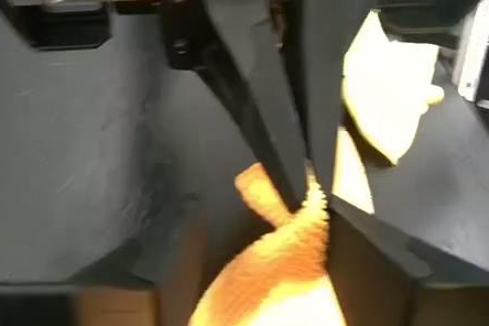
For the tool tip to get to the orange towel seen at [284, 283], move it 0.007 m right, 0.019 m down and 0.010 m back.
